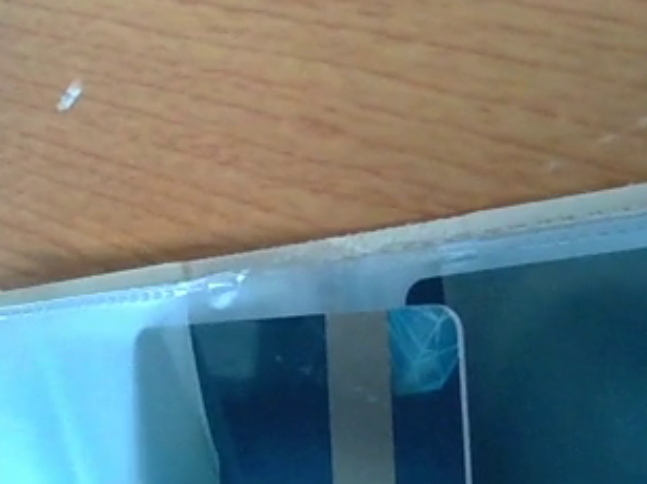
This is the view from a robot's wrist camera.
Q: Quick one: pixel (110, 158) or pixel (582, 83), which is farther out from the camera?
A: pixel (110, 158)
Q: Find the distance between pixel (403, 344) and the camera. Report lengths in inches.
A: 4.3
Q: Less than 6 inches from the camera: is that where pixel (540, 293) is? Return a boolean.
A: True
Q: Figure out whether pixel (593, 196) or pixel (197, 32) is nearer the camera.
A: pixel (593, 196)
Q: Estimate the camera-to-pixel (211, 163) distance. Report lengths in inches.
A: 5.1
